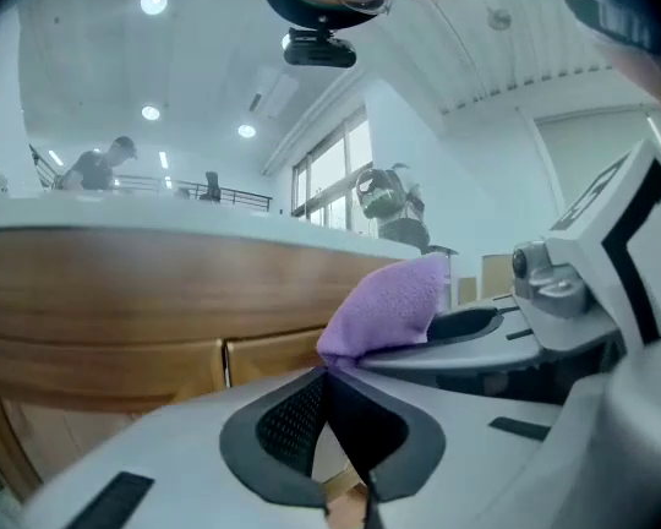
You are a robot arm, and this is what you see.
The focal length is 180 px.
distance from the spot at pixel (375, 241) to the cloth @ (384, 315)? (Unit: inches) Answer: 5.8
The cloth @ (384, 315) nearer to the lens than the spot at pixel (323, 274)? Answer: yes
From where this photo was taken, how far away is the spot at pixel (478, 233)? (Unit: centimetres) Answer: 169.5
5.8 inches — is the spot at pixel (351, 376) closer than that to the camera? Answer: yes
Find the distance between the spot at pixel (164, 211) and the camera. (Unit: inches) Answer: 3.8
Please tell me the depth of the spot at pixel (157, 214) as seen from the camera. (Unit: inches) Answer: 3.7
